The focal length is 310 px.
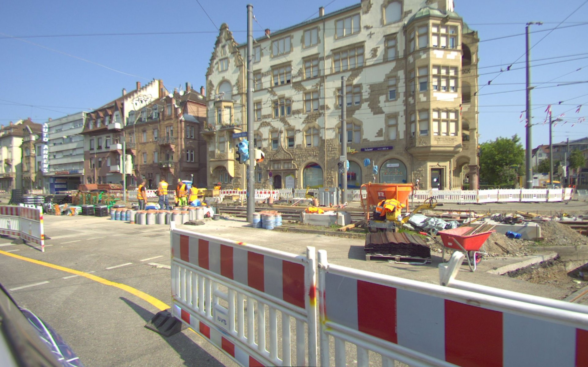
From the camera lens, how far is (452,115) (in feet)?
86.3

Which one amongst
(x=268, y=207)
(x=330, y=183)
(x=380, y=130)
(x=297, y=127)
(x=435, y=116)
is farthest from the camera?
(x=297, y=127)

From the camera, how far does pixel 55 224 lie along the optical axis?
14.1 metres

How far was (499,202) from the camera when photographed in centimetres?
2366

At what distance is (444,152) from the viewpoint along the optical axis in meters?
25.8

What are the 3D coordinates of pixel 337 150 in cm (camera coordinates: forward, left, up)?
(3106, -494, 316)

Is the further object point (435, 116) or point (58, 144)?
point (58, 144)

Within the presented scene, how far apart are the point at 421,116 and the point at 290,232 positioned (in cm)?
2096

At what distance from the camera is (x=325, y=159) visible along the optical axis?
104 ft

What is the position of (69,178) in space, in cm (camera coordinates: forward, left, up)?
(6454, 4640, 80)

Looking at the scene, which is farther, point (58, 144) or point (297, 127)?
point (58, 144)

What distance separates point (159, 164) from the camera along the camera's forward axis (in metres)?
45.6

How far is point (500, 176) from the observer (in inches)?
1828

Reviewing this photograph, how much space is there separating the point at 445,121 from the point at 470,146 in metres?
5.70

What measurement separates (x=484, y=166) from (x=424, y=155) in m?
35.1

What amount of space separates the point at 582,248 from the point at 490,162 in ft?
179

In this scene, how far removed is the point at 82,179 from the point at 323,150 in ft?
187

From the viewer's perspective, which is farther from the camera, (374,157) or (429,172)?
(374,157)

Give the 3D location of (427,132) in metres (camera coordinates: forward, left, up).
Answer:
(25.76, -11.69, 4.13)

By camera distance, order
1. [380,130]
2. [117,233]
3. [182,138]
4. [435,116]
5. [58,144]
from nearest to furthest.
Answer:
1. [117,233]
2. [435,116]
3. [380,130]
4. [182,138]
5. [58,144]

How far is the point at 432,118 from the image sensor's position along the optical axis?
25687 millimetres

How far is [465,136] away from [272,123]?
2048cm

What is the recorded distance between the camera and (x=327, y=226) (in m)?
10.2
